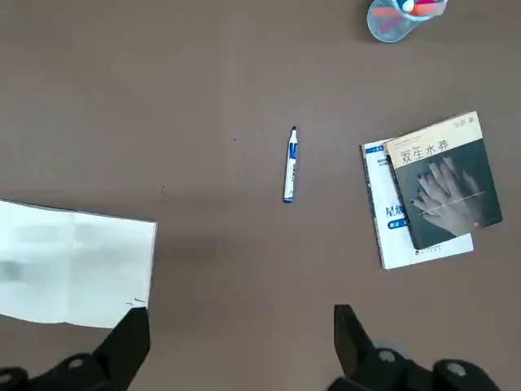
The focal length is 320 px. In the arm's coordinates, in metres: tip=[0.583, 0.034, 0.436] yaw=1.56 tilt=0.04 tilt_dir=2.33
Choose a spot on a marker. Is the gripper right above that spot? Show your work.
Marker: at (291, 144)
Spot straight below the gripper: (251, 205)
Gap right in the picture ≈ 0.074 m
Gap up in the picture ≈ 0.110 m
Picture right, in the arm's axes = (cos(yaw), sin(yaw)) = (cos(1.56), sin(1.56)) = (0.011, 1.000)
Picture up, in the arm's axes = (-sin(yaw), cos(yaw)) = (-1.000, 0.011)
Move = gap right × picture right + gap up × picture up = 0.074 × (0.011, 1.000) + 0.110 × (-1.000, 0.011) = (-0.109, 0.075) m
Goal = tip + move = (0.583, 0.034) + (-0.109, 0.075) = (0.474, 0.109) m
Distance to move = √((-0.109)² + 0.075²) = 0.132 m
Lined up (within 0.02 m)? 0.132 ≥ 0.02, so no
